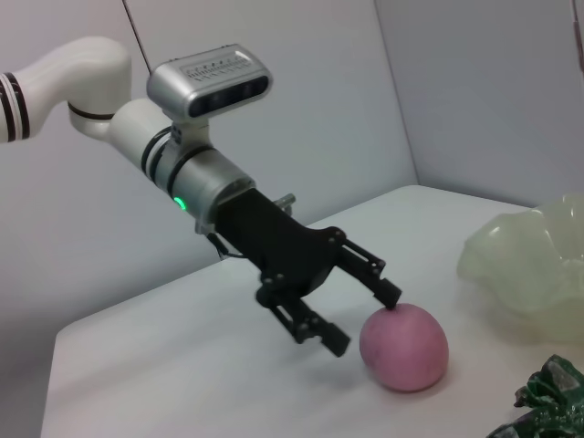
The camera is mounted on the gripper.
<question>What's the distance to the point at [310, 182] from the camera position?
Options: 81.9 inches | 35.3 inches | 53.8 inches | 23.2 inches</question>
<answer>35.3 inches</answer>
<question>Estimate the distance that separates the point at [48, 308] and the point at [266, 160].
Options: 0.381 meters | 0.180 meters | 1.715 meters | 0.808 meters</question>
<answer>0.381 meters</answer>
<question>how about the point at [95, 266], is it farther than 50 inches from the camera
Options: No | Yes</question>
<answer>No</answer>
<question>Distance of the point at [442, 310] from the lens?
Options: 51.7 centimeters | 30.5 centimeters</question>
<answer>51.7 centimeters</answer>
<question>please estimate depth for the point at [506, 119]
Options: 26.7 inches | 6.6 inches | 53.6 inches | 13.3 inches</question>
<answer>26.7 inches</answer>
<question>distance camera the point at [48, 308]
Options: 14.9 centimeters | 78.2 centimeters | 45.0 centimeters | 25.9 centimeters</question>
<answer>78.2 centimeters</answer>
